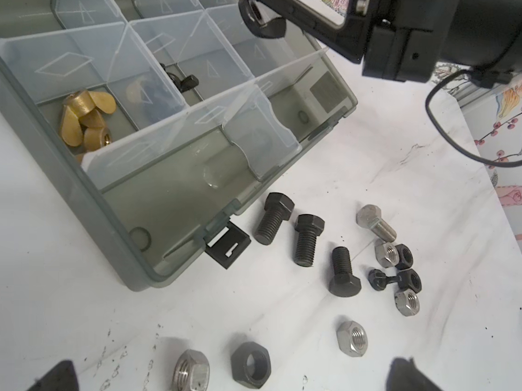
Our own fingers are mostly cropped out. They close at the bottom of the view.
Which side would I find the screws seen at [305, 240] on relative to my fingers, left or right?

Right

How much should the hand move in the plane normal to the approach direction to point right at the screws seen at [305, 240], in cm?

Right: 6.4 centimetres, down: 6.5 centimetres

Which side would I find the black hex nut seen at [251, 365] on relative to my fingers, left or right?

Right

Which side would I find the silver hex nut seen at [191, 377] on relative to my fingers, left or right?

Left

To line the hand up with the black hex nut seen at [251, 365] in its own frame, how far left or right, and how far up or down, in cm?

Right: 1.3 centimetres, down: 9.7 centimetres

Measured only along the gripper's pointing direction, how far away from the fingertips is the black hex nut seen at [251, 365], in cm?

7.8 centimetres

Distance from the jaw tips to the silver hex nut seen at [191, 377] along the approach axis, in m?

0.052 metres

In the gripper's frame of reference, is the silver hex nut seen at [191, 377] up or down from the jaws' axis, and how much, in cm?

Down: 7.1 centimetres

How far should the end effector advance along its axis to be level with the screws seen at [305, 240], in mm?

167 millimetres

